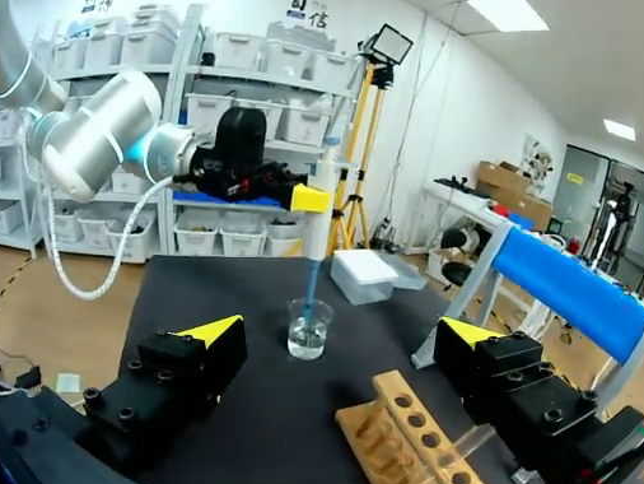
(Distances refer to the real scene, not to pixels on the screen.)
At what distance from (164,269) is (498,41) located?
11.400 ft

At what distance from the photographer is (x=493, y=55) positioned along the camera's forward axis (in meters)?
2.256

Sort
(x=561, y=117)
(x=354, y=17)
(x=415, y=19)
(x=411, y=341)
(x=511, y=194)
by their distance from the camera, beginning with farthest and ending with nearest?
(x=561, y=117)
(x=511, y=194)
(x=415, y=19)
(x=354, y=17)
(x=411, y=341)

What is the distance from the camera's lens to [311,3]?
5.260ft

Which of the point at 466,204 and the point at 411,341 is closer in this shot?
the point at 411,341

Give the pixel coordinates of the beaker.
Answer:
[311,327]

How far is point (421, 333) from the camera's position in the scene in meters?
0.494

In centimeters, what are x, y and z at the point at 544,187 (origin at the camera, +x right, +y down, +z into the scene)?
(425.6, -98.6, 378.6)

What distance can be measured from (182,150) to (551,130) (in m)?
5.651

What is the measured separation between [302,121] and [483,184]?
263.0cm

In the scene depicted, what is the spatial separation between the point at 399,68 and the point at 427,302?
7.851 feet

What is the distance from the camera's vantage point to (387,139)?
2.389 meters

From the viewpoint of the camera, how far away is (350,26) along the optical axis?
1.794m

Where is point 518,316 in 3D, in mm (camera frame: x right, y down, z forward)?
(1752, 710, 1883)

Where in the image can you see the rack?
(420,459)

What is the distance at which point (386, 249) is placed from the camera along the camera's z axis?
2.731 m

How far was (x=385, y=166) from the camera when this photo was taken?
8.225 feet

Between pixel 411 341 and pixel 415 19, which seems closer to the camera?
pixel 411 341

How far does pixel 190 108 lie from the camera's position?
4.274 feet
